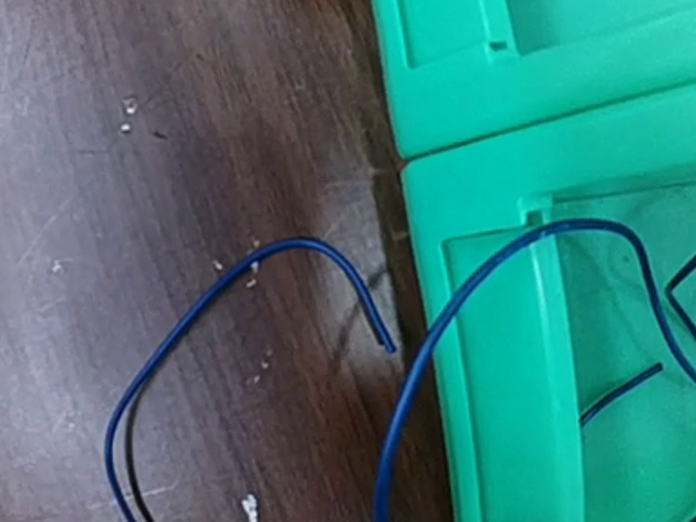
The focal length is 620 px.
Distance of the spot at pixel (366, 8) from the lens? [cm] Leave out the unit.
14.4

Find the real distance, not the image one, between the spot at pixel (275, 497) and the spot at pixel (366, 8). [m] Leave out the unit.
0.123

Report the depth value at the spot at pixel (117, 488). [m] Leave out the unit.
0.137

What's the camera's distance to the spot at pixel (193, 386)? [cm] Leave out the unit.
14.3

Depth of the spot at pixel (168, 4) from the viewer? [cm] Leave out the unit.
14.2

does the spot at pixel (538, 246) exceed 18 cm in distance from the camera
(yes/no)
no

